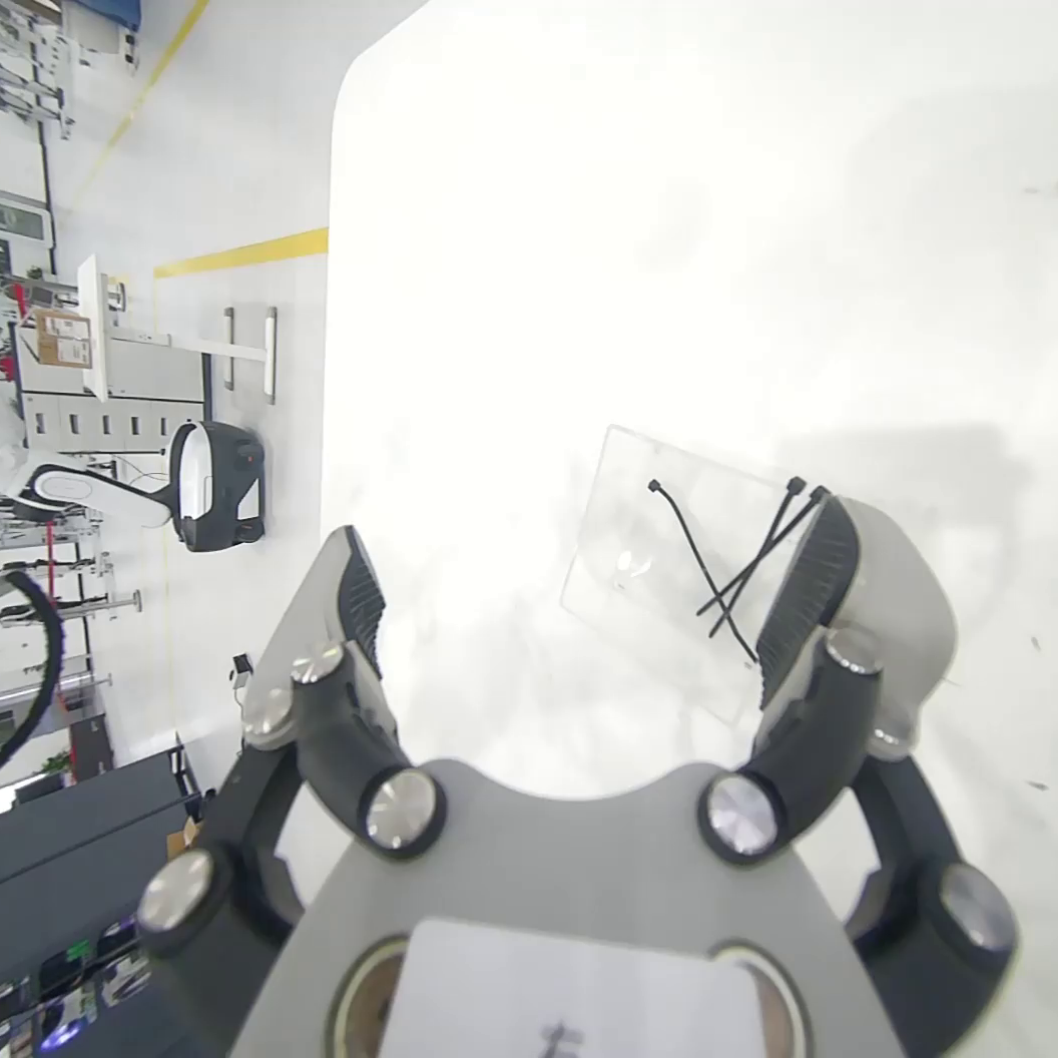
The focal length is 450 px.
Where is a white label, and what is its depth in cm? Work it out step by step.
Position in the image: (478, 990)
Opposite edges: (398, 988), (755, 988)
Size in pixels = 755 - 398 = 357 px
True size: about 3.4 cm
Depth = focal length * true size / size in pixels = 450 * 3.4 / 357 = 4.3 cm
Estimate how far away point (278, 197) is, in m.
2.097
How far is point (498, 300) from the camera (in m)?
0.287
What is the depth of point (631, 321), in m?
0.226
